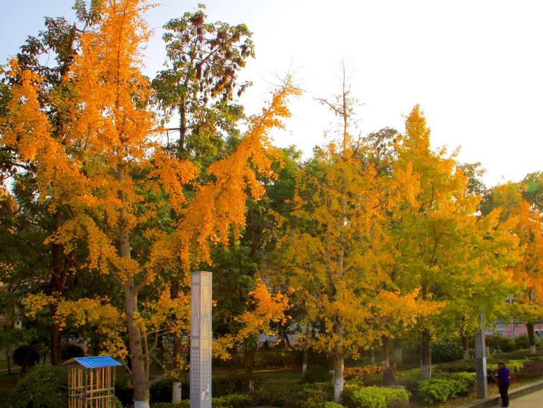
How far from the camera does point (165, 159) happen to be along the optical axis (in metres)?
8.56

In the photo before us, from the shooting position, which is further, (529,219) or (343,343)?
(529,219)

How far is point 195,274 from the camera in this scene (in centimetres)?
697

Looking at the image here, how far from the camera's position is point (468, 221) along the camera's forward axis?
40.2 feet

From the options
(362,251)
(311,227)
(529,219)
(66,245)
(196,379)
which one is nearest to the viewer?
(196,379)

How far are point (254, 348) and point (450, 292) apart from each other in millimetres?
7285

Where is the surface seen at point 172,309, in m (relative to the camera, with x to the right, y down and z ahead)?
(-1.77, 1.88, 8.38)

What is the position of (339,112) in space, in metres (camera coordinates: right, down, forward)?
(1.90, -2.54, 13.00)

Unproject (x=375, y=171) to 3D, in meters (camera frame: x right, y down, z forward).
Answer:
(2.64, -0.82, 11.91)

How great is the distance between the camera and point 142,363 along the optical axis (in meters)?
8.59

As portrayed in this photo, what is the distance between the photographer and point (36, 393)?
32.1 feet

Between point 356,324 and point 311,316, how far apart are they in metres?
1.16

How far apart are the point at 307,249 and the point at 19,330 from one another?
24.7 feet

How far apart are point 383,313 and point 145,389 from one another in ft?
17.5

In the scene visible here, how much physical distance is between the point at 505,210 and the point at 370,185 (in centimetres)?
1489

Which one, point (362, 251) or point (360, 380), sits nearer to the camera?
point (362, 251)

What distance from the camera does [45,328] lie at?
43.2 ft

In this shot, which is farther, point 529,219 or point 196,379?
point 529,219

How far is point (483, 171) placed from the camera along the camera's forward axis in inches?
1391

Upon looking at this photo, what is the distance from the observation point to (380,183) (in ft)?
39.1

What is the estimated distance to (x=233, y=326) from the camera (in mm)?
14718

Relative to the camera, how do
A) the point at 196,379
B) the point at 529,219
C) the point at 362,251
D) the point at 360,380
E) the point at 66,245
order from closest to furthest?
the point at 196,379, the point at 66,245, the point at 362,251, the point at 360,380, the point at 529,219

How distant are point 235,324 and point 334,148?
6.77 m
